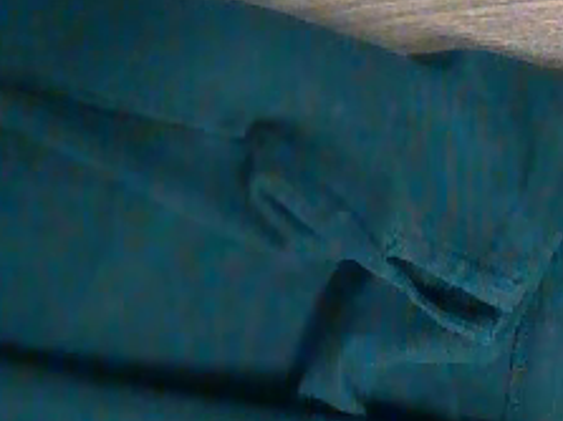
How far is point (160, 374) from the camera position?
0.987 ft

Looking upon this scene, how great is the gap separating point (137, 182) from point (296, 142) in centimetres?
6.3

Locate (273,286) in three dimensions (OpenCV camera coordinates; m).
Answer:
(-0.002, 0.028, 0.294)

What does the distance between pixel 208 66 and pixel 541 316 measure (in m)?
0.15

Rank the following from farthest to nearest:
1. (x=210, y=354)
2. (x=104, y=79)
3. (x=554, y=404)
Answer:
(x=104, y=79) > (x=210, y=354) > (x=554, y=404)

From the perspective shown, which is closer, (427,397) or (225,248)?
(427,397)

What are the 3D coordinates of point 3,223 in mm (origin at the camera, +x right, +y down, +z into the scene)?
(-108, 6, 325)

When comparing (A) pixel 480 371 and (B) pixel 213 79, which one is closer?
(A) pixel 480 371

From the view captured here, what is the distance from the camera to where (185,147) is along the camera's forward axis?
307mm

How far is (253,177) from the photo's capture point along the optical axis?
294 millimetres

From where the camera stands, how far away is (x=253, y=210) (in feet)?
0.97

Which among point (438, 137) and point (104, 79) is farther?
point (104, 79)

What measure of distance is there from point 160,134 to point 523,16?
13.5 centimetres

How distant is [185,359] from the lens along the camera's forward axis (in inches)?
11.78

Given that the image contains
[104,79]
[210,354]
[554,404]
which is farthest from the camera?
[104,79]

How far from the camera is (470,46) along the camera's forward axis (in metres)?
0.28

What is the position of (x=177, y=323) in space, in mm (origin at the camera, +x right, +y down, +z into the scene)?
(-38, 42, 301)

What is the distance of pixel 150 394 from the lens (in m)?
0.30

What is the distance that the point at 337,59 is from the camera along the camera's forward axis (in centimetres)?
29.1

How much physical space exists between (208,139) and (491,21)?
10.7 centimetres

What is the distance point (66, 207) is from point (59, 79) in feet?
0.16

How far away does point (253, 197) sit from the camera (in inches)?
11.64

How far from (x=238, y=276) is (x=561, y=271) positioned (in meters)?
0.11
